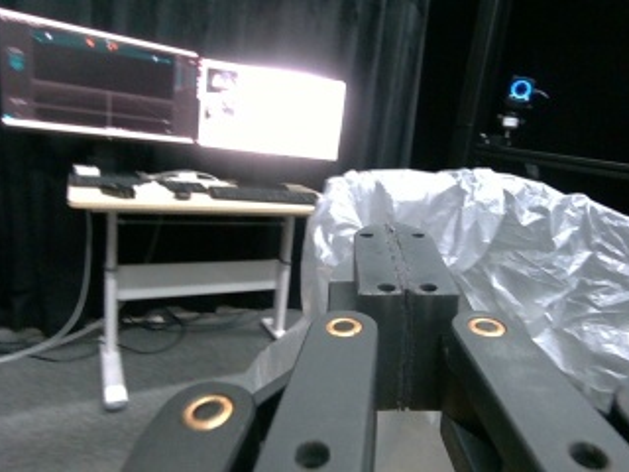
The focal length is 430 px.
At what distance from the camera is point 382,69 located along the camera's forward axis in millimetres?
2287

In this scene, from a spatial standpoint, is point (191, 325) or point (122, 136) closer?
point (122, 136)

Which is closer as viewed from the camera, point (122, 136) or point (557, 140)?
point (557, 140)

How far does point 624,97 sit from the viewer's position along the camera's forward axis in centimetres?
101.8

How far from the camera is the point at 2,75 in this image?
1429 mm

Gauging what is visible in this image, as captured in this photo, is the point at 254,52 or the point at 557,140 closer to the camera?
the point at 557,140

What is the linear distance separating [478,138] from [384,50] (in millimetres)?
1108

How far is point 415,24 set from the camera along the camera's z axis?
2241mm

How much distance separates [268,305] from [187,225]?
2.176ft

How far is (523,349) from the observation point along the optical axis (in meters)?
0.065

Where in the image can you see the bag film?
(559, 256)

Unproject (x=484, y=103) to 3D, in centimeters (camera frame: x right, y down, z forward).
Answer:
(56.8, -44.2, 138.0)

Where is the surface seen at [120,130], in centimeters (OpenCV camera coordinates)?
(-71.1, -38.9, 162.9)

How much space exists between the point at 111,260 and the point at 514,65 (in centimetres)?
160.0

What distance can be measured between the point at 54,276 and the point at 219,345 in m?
0.741

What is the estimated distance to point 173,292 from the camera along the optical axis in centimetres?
188.7

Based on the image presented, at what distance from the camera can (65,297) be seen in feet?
6.164

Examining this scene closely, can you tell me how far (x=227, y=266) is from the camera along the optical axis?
1.973m
